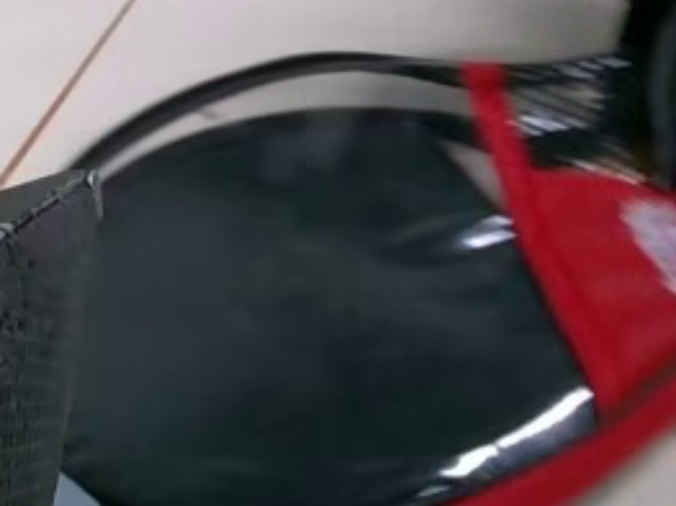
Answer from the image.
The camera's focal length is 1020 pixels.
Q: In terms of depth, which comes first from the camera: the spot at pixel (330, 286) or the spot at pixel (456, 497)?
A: the spot at pixel (456, 497)
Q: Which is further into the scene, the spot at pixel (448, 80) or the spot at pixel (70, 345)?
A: the spot at pixel (448, 80)
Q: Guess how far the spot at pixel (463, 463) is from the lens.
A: approx. 9.8 inches
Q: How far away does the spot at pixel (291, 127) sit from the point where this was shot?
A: approx. 13.4 inches
